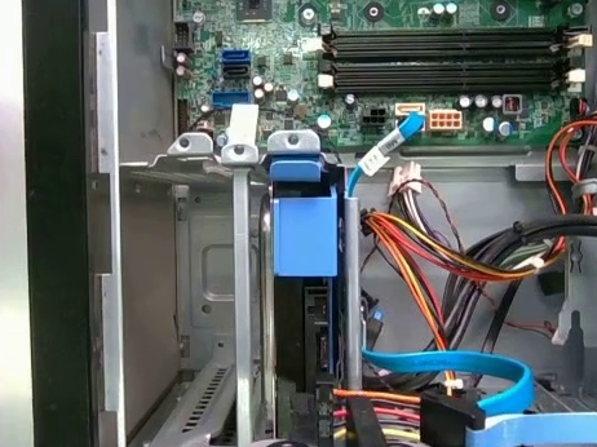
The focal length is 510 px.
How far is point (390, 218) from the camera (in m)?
0.26
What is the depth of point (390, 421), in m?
0.16
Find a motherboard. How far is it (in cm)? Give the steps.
Pixel: (345, 18)
Endpoints: (176, 26), (583, 26)
Apparent size = 583 − 176 = 407 px
True size ≈ 23.6 cm
Depth = focal length × true size ÷ apparent size = 510 × 23.6 ÷ 407 = 29.6 cm
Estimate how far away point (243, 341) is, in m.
0.17
